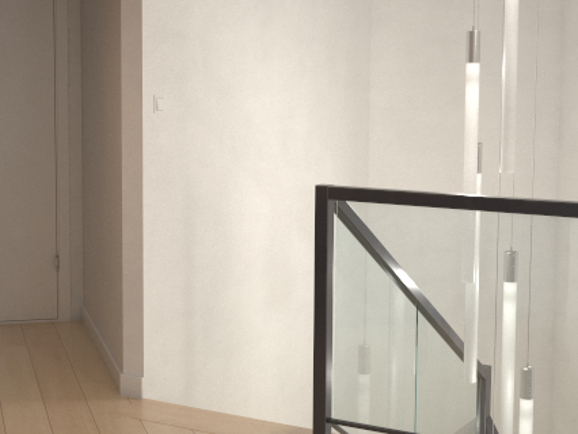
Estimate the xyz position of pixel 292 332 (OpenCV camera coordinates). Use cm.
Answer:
(2, 61, 637)

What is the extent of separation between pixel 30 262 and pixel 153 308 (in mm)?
1596

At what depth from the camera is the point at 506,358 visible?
4211 mm

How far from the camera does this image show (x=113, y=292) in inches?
216

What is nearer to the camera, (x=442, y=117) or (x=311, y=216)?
(x=311, y=216)

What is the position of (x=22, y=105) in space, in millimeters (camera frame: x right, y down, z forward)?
(-1446, -607, 6453)

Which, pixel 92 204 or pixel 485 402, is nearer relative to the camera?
pixel 485 402

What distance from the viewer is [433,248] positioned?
4.29 metres

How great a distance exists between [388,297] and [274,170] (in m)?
1.81

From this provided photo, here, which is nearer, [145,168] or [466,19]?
[145,168]

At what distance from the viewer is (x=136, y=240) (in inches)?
202

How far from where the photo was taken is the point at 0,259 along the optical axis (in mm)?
6531

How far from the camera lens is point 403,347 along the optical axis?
4393mm

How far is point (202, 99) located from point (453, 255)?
167 centimetres

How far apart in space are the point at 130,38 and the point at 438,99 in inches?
103

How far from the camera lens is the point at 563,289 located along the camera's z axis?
13.4 ft

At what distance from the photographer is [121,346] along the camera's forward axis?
5.28m

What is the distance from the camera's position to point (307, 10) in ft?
20.5

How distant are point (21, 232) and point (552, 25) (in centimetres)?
337

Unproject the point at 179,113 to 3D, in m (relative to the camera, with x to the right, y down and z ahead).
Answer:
(-0.48, -0.46, 5.29)

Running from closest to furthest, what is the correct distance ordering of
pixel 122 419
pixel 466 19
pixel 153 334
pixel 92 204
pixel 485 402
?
pixel 485 402 → pixel 122 419 → pixel 153 334 → pixel 92 204 → pixel 466 19

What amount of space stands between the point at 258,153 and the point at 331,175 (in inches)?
32.5

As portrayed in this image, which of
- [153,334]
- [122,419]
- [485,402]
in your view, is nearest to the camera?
[485,402]
